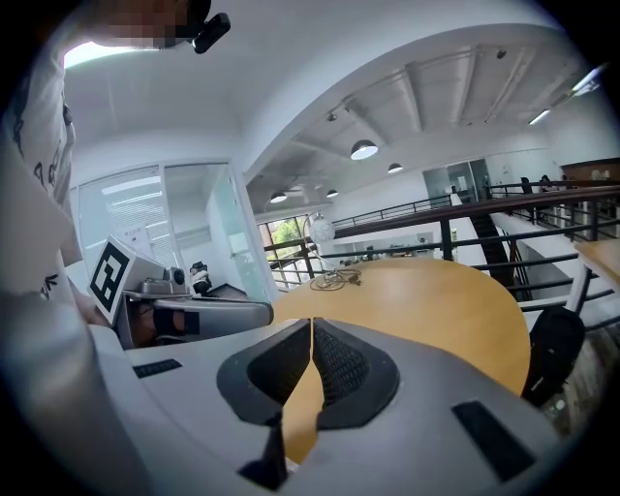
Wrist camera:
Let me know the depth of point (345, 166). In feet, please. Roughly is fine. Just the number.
18
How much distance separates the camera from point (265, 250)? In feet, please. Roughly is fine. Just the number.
7
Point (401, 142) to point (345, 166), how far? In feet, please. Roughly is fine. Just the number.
8
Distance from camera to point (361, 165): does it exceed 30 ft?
no
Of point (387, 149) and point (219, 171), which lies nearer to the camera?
point (219, 171)
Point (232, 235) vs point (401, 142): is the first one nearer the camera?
yes
